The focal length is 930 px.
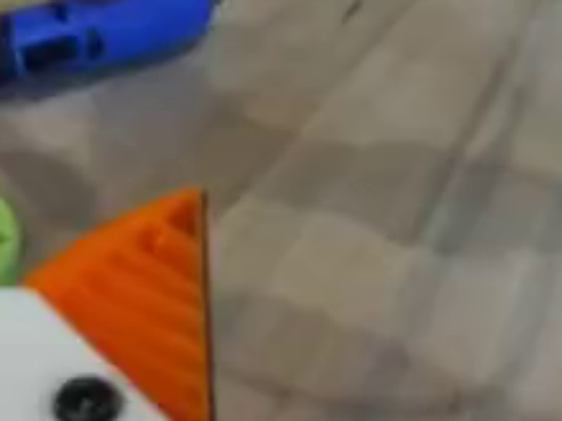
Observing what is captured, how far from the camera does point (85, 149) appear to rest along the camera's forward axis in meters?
0.49

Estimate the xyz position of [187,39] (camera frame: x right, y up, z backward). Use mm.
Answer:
(-59, 107, -576)

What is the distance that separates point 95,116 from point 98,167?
0.05 metres

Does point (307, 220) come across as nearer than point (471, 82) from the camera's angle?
Yes

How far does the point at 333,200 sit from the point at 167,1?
0.528 ft

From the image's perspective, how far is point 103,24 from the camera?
0.52 meters

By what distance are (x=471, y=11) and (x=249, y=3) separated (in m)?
0.19

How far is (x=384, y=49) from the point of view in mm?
654

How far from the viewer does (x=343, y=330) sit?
428 millimetres

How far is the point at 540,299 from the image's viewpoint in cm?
47.7

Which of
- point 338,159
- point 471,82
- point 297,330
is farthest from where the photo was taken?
point 471,82

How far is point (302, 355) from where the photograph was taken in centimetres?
40.9

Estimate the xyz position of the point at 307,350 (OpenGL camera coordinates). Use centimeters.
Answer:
(1.1, -6.1, -41.3)

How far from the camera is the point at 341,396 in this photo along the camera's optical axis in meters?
0.40

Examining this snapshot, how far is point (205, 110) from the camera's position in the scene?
0.54 meters

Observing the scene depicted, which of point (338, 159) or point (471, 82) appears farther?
point (471, 82)

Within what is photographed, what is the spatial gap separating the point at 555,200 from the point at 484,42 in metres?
0.19

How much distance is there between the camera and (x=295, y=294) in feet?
1.44

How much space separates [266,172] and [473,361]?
15.1cm

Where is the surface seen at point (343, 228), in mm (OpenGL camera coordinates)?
(32, -9, -485)

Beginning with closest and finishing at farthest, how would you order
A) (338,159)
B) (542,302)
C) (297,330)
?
(297,330), (542,302), (338,159)

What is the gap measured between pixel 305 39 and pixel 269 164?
159 mm

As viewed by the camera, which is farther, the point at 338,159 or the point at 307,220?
the point at 338,159
